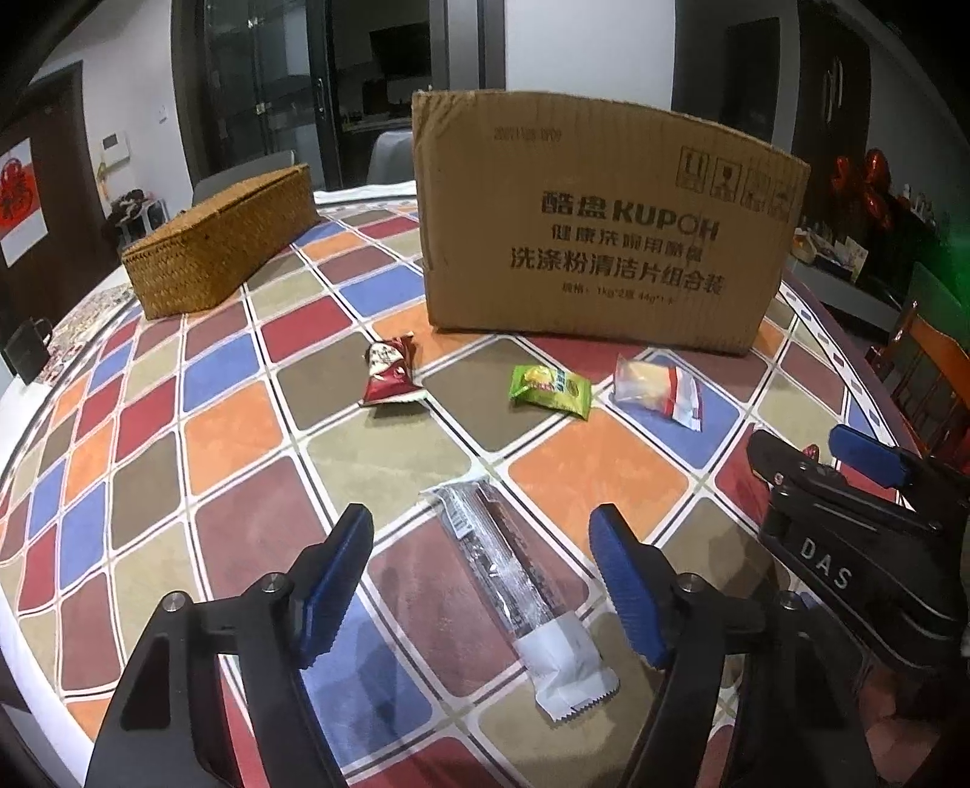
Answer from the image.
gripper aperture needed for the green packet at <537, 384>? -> 0.8 inches
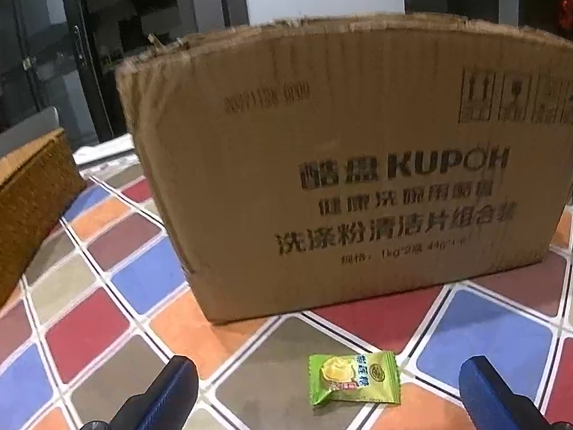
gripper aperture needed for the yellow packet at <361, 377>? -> 0.9 inches
